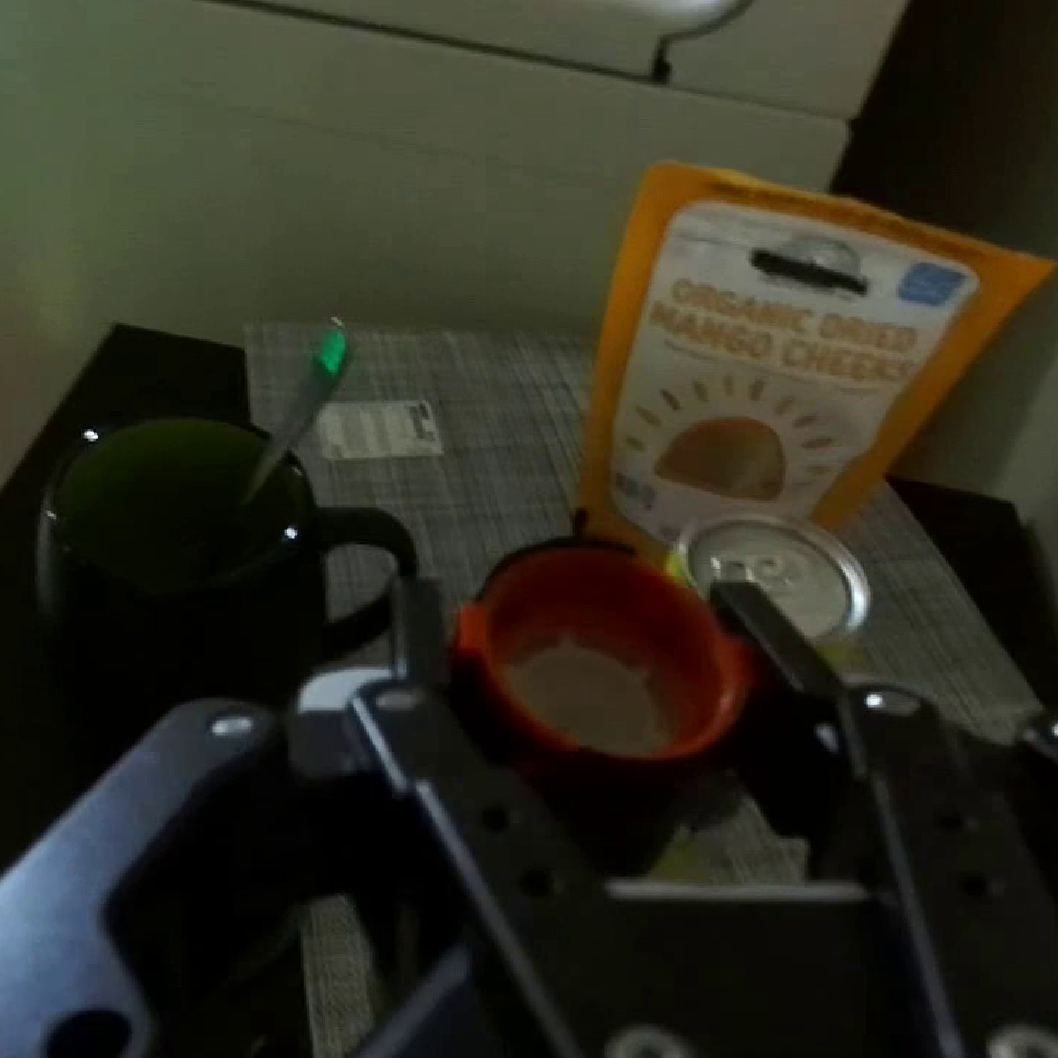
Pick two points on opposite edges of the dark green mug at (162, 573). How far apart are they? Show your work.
Real span ≈ 12.1 cm
Endpoints: (42, 609), (380, 511)
Apparent span = √((380 - 42)² + (609 - 511)²) = 352 px
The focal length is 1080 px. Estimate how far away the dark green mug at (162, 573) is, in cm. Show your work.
Distance from the camera = focal length × real span / apparent span = 1080 × 12.1 / 352 = 37.1 cm
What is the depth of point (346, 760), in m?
0.120
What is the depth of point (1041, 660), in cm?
48.8
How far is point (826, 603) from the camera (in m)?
0.303
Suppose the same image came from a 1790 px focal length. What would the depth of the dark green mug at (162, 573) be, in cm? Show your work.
Distance from the camera = focal length × real span / apparent span = 1790 × 12.1 / 352 = 61.5 cm
